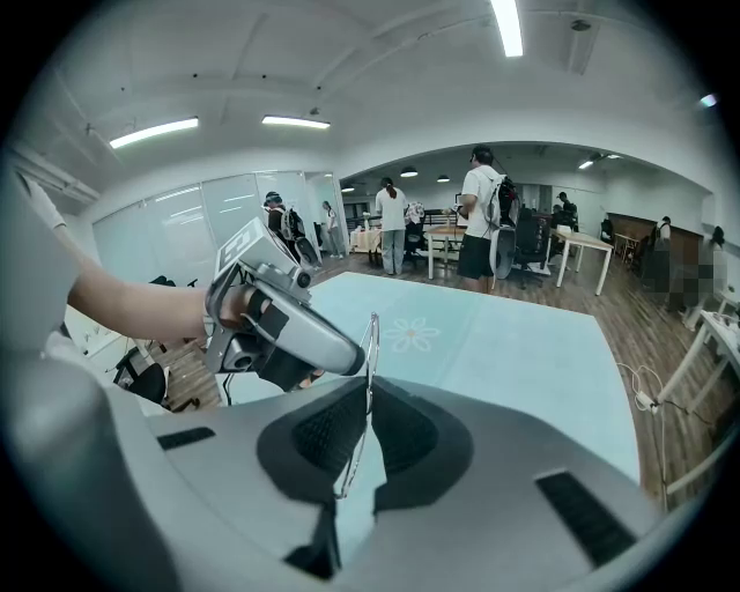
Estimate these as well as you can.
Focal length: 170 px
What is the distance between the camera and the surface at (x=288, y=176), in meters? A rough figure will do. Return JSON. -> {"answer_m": 3.3}
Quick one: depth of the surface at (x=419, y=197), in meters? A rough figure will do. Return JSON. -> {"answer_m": 4.4}
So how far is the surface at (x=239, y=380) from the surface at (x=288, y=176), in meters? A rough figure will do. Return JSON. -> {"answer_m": 4.4}
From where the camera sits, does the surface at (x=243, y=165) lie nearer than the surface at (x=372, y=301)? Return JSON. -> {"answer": false}
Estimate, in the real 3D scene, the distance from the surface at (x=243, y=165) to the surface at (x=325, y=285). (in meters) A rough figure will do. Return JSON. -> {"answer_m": 3.8}
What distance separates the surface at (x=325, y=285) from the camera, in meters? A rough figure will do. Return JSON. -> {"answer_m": 0.9}
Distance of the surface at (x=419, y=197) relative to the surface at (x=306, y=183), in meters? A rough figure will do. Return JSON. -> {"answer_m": 3.0}
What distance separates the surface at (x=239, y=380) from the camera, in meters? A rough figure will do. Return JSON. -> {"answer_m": 0.4}
